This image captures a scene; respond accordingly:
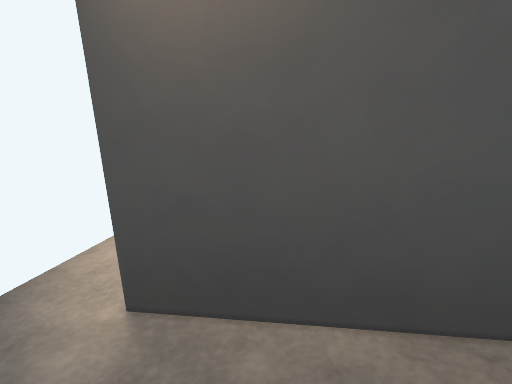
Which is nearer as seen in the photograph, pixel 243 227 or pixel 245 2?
pixel 245 2

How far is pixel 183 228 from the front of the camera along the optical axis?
72.15 inches

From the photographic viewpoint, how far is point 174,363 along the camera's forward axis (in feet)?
5.150

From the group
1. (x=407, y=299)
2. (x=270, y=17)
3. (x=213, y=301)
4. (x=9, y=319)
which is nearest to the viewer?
(x=270, y=17)

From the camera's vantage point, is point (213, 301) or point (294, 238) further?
point (213, 301)

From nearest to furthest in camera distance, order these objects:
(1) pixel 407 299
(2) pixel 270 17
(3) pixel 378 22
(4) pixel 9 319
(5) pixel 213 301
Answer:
(3) pixel 378 22, (2) pixel 270 17, (1) pixel 407 299, (5) pixel 213 301, (4) pixel 9 319

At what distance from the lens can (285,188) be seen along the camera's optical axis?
1.651 meters

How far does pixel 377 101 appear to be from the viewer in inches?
57.89

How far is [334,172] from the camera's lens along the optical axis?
1.579m

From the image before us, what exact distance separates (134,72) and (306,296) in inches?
56.16

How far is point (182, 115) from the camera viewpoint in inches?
66.74

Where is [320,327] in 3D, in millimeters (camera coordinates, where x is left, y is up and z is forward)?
(-332, -698, 1758)

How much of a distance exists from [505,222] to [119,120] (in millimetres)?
1876

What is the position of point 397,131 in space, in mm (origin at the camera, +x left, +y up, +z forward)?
(-613, 262, 1477)

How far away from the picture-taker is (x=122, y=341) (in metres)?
1.761

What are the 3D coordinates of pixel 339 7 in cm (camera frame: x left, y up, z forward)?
(-34.9, 77.2, 142.7)

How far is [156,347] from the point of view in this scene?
169.3 centimetres

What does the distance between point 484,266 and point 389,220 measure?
450 millimetres

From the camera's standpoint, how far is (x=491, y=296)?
1533mm

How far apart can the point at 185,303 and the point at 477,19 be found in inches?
75.22

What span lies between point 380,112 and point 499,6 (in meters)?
0.559

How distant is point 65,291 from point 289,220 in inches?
68.00

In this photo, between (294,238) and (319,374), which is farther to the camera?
(294,238)
